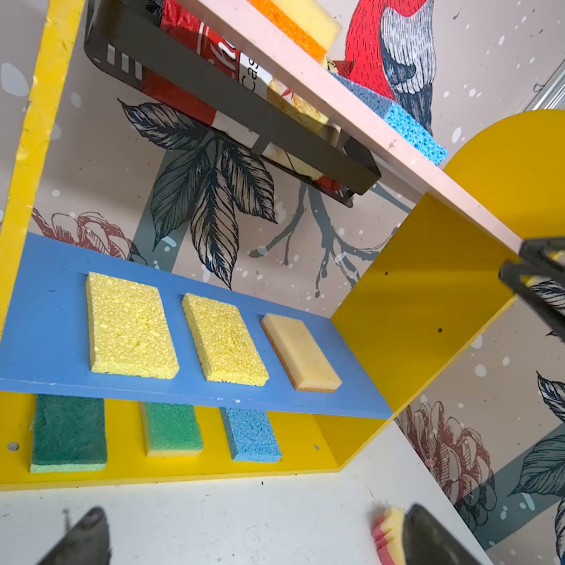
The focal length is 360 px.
**Is the blue board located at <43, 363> positioned to the left or right of the gripper in this frame?**
left

**Approach-axis distance from fingertips to the blue board, please. Report lengths in cm.**
17.9

**What is the forward (approach-axis) distance from the jaw tips to the blue sponge located at <247, 423>? Report lengths in cm.**
34.3

